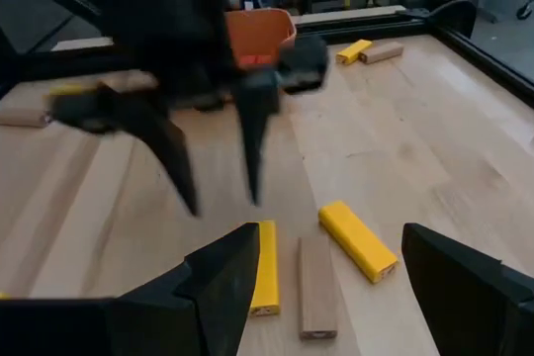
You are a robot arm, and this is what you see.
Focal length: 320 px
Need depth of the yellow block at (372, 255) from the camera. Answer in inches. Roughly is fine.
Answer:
9
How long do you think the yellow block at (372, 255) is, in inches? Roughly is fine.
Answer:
3
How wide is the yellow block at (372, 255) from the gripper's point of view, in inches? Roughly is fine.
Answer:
1
